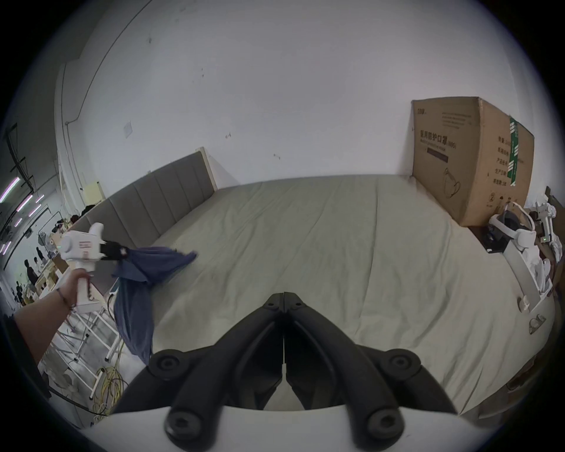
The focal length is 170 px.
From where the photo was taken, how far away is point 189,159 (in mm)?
1038

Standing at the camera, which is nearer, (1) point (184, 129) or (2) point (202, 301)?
(2) point (202, 301)

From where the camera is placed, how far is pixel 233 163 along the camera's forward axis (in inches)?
47.11

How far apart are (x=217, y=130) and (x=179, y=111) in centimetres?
45.0

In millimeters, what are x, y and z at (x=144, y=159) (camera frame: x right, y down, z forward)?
(-1596, -765, 1392)

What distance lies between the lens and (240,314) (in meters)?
0.357

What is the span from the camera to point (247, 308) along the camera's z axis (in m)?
0.368

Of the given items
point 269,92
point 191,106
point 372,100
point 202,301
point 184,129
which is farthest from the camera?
point 184,129

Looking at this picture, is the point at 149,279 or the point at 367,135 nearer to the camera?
the point at 149,279

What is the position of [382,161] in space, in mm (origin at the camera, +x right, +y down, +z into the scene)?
(651, -421, 903)

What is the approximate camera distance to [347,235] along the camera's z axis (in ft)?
1.708

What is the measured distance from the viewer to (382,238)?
18.50 inches

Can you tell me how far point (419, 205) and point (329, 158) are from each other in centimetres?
62.7

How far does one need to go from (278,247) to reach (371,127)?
91.2 cm

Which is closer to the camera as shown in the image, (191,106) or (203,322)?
(203,322)

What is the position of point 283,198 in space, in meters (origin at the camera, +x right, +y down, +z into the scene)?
(0.006, -0.145, 0.866)

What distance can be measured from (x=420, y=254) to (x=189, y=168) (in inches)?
53.36

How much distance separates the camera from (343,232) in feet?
1.767

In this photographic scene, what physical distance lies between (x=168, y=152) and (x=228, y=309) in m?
1.612

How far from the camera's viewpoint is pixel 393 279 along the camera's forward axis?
1.125 ft

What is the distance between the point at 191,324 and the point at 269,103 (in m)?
1.185

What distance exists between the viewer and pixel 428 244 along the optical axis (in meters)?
0.394

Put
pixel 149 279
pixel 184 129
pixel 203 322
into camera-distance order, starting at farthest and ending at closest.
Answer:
pixel 184 129 → pixel 149 279 → pixel 203 322
